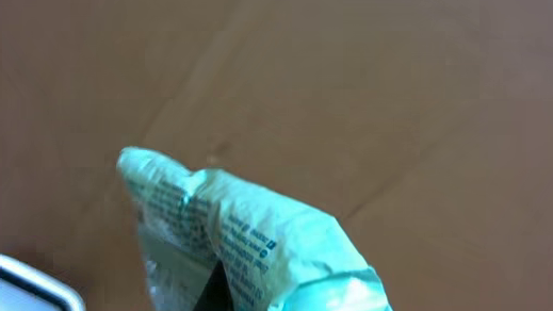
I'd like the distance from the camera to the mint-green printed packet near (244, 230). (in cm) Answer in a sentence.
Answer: The z-distance from the camera to the mint-green printed packet near (244, 230) is 7.7 cm.
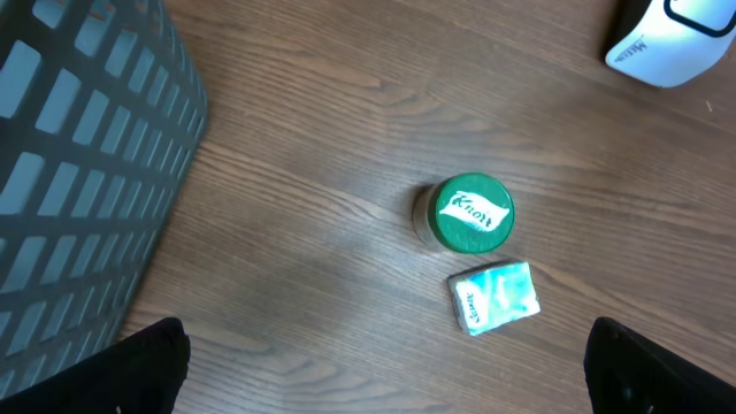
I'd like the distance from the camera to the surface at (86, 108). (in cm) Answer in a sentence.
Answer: The z-distance from the camera to the surface at (86, 108) is 17.0 cm.
